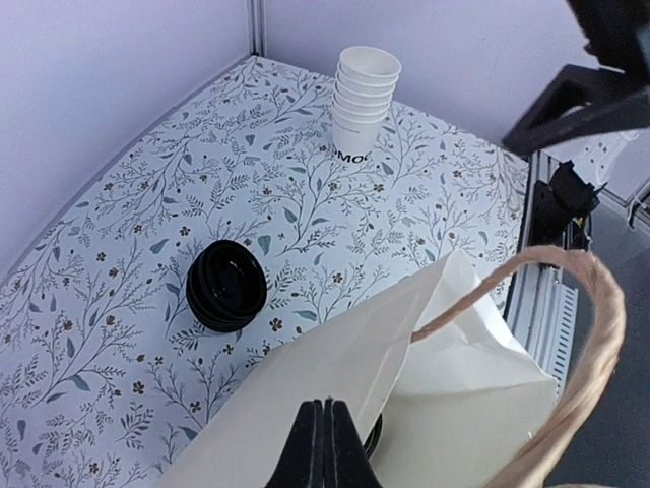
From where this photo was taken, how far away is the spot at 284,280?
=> Looks like 18.1 inches.
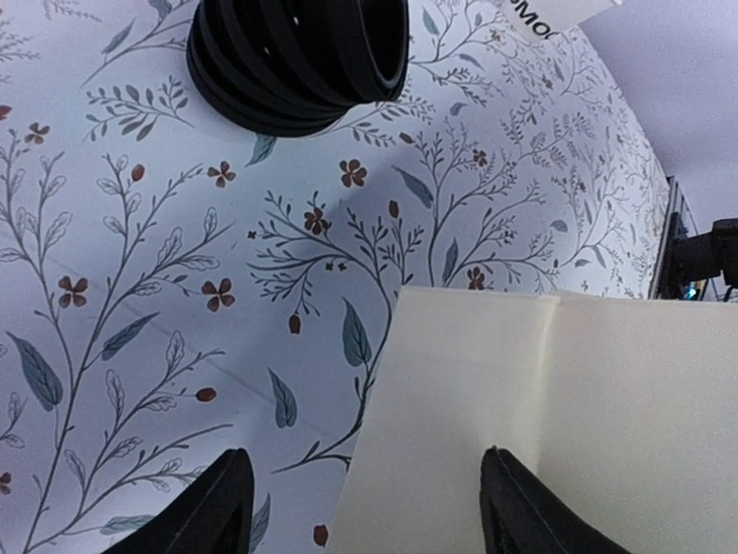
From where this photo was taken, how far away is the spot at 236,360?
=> Looks like 6.1 inches.
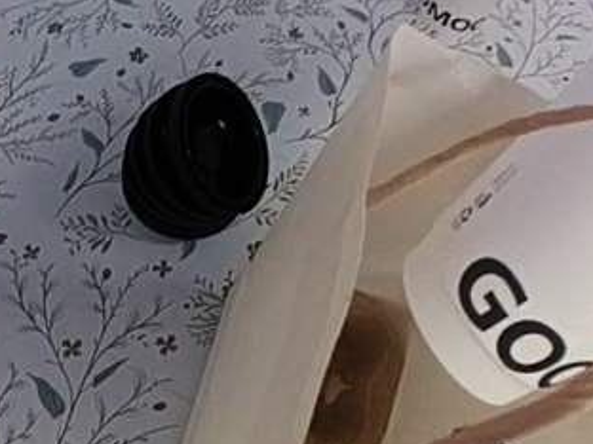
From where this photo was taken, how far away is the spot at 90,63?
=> Looks like 19.9 inches.
